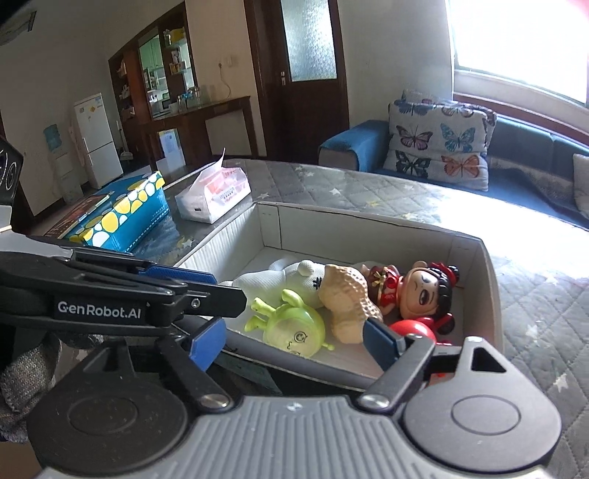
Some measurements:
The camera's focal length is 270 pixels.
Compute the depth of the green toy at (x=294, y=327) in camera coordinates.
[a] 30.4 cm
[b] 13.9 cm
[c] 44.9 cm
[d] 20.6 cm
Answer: d
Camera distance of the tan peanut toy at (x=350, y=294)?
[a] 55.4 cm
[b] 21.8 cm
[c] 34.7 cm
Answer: b
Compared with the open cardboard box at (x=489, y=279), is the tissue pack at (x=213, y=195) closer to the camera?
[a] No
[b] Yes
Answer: a
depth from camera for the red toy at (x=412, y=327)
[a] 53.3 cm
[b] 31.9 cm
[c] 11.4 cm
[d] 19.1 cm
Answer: d
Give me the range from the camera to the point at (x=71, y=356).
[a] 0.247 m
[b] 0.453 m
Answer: a
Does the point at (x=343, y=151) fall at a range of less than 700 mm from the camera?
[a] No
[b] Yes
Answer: a
